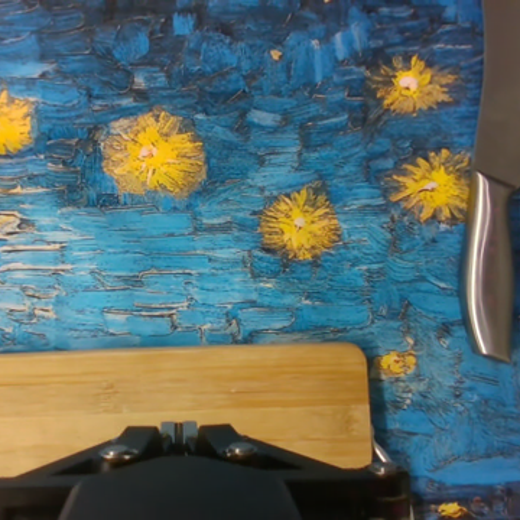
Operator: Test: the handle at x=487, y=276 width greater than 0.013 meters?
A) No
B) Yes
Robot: B
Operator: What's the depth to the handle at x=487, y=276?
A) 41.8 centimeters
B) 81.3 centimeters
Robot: A
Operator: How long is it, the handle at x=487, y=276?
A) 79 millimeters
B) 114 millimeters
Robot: B
